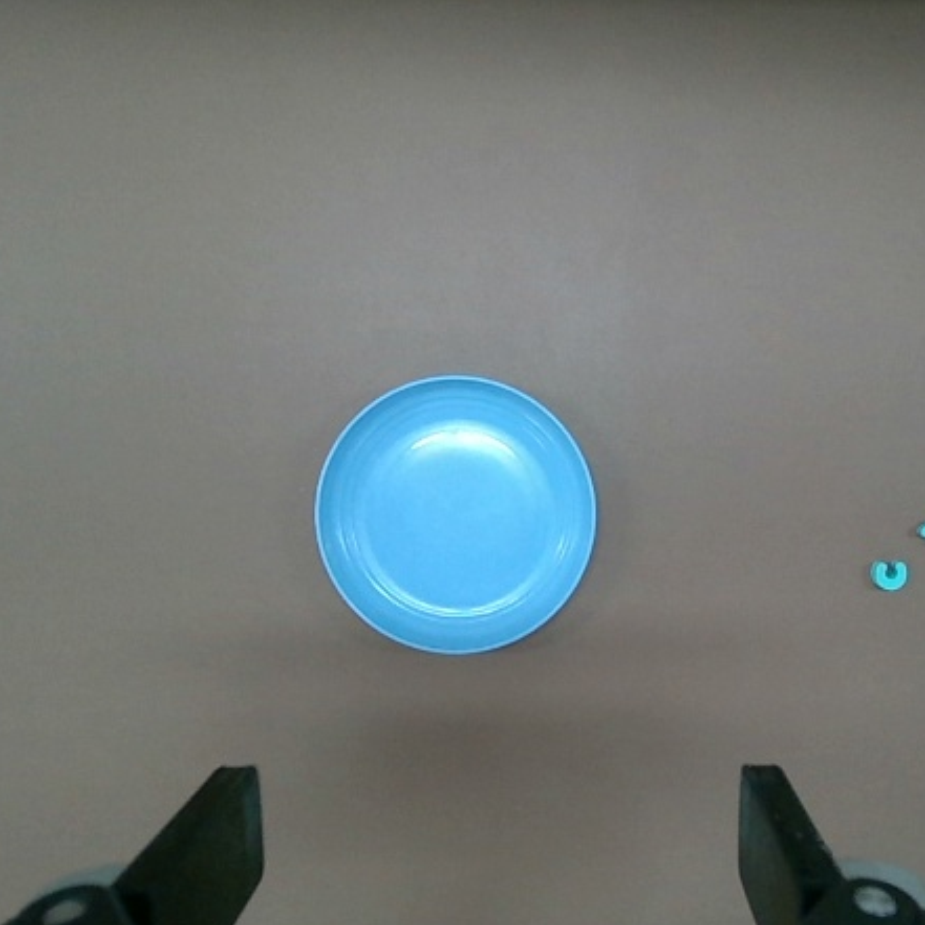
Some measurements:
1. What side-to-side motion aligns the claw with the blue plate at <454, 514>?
Left 0.063 m
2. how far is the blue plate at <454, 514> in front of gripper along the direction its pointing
About 0.430 m
